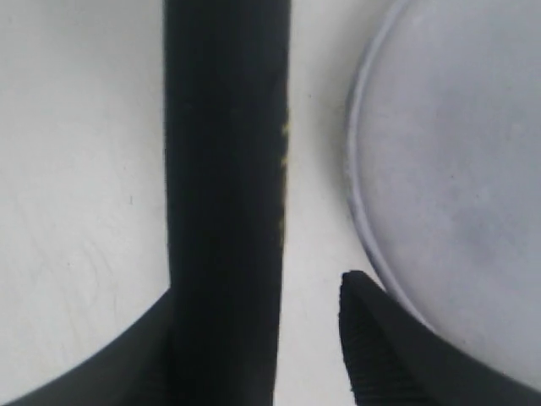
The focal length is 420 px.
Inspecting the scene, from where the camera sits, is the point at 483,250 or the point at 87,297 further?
the point at 87,297

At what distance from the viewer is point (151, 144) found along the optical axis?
7.96 inches

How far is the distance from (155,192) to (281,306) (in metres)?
0.079

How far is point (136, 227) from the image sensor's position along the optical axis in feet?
0.642

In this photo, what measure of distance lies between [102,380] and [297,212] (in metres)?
0.114

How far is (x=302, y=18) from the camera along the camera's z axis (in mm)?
191

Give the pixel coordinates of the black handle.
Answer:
[224,169]

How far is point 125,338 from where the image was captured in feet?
0.273

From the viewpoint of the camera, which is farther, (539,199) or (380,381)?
(539,199)

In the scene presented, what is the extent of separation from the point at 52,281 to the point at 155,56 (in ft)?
0.400

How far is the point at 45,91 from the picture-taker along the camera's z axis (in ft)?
0.754

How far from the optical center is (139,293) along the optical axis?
18.9 cm

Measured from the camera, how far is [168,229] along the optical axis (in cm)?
19.0

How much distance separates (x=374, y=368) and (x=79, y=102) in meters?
0.193

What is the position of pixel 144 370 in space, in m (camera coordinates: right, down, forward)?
(-0.024, 0.036, 0.082)

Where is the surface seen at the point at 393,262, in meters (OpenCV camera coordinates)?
(0.044, 0.027, 0.148)

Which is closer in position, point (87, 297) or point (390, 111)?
point (390, 111)

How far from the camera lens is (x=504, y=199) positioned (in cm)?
14.8
